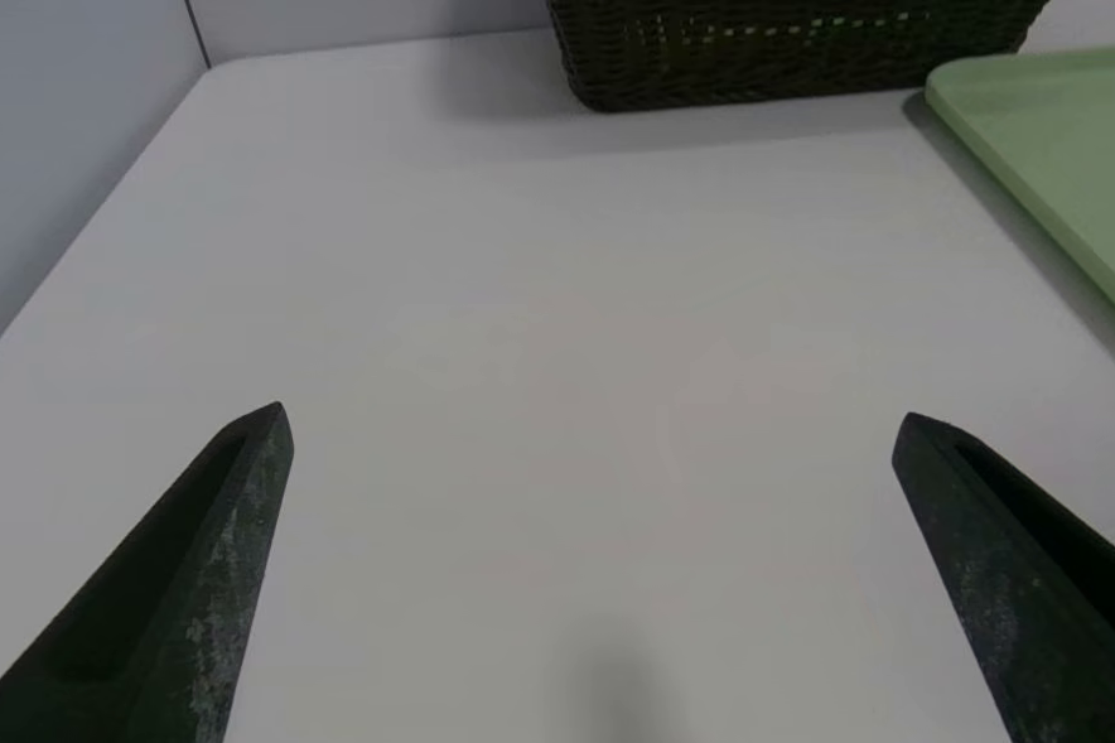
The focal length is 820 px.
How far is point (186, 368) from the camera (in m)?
0.311
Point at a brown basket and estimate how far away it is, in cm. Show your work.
Position in the image: (655, 52)
Edges: (563, 55), (970, 55)
Size in pixels = 970 - 563 = 407 px
Physical size: about 21.2 cm
Depth = focal length * physical size / size in pixels = 820 * 21.2 / 407 = 42.7 cm
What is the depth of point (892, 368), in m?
0.270
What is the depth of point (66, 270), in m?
0.379
